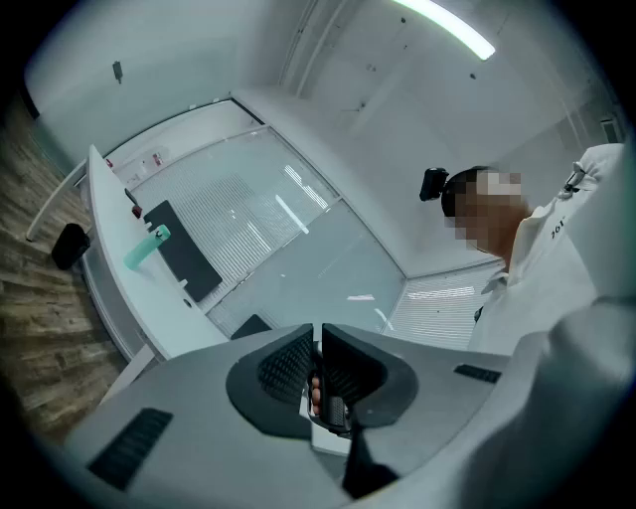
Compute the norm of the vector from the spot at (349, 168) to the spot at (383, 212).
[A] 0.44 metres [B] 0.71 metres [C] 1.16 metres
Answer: [B]
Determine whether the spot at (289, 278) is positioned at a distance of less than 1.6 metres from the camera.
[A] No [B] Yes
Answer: [B]
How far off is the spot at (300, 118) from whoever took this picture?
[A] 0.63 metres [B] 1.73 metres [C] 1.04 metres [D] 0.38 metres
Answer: [B]
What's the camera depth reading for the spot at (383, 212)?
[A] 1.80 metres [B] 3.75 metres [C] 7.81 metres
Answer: [A]
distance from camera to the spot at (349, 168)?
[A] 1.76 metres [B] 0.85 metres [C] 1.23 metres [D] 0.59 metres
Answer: [A]
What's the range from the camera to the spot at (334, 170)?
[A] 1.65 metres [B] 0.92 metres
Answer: [A]
